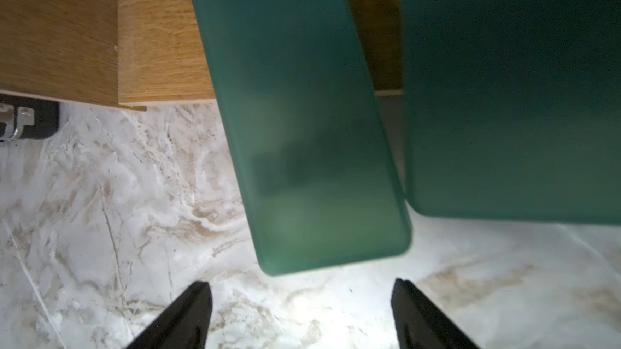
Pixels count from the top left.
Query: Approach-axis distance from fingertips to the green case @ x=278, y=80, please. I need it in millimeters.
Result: 41 millimeters
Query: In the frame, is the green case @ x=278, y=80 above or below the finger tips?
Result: above
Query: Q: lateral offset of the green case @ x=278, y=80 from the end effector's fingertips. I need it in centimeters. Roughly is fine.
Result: 1 centimeter left
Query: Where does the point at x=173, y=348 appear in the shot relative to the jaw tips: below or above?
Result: below
